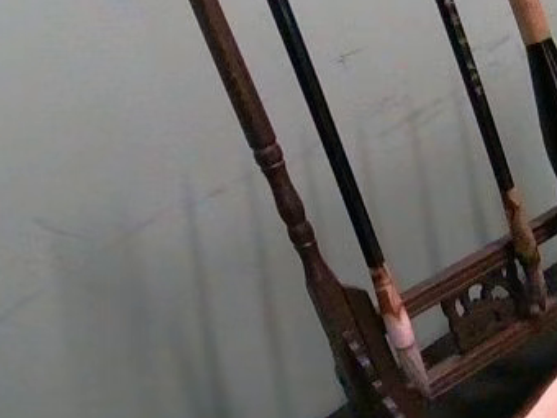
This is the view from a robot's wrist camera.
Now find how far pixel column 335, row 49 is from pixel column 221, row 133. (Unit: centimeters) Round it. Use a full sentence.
The distance of pixel column 221, row 133 from pixel column 335, row 49 is about 9 cm.
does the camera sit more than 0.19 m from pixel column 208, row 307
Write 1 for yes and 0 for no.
1
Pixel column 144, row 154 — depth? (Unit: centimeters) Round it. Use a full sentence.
Pixel column 144, row 154 lies at roughly 37 cm from the camera.
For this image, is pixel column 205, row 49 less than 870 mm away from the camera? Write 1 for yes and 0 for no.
1
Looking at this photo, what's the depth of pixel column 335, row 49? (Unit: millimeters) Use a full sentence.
The camera is separated from pixel column 335, row 49 by 395 mm.
